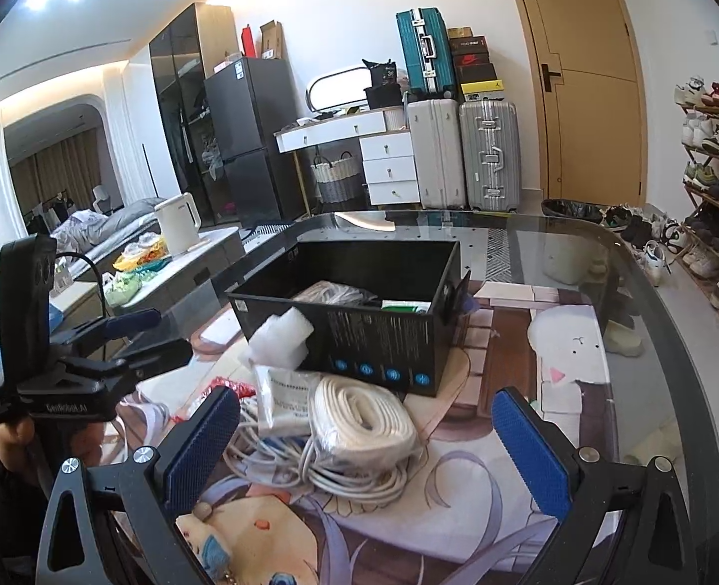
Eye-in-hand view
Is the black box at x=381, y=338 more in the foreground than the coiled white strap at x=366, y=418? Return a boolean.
False
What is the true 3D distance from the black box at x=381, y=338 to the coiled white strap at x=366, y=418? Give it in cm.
5.6 cm
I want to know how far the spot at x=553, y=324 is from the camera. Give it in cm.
25.3 cm
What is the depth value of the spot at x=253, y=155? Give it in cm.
214.1 cm
